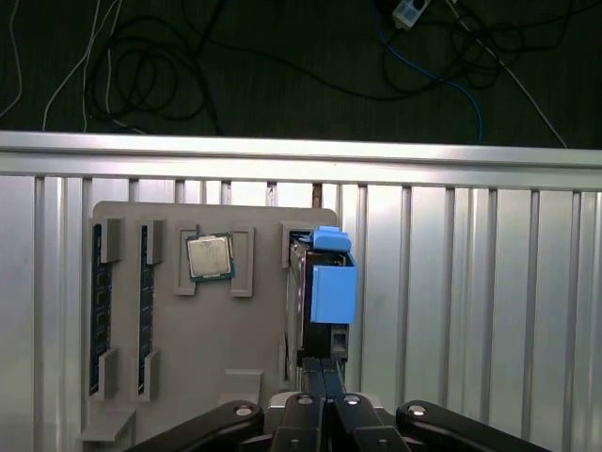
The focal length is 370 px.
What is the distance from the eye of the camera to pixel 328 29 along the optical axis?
114.3 centimetres

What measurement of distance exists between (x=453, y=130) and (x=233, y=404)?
1234 mm

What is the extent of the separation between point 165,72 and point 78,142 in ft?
3.09

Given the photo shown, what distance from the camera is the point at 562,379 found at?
1.123 ft

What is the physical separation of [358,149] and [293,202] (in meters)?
0.07

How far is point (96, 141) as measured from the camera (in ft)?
1.04

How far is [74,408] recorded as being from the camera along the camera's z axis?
32.3 cm

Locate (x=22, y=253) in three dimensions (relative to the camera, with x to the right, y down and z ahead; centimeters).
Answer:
(-24.1, 2.0, 31.8)

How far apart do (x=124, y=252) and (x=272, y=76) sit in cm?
96.3

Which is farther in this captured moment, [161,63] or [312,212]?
[161,63]

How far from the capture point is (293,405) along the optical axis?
10.4cm

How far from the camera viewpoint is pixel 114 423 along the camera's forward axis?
298 mm

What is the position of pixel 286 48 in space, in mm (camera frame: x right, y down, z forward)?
(-45, -561, 1139)

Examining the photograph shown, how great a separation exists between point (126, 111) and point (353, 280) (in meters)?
1.18

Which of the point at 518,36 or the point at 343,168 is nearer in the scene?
the point at 343,168

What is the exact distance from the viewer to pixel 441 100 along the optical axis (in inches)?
45.90

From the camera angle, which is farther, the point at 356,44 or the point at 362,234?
the point at 356,44

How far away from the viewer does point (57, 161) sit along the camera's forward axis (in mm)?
318

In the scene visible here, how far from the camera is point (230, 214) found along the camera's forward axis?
1.043 ft

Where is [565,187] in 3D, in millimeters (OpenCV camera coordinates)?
(242, -39, 337)

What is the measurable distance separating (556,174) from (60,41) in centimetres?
136.6
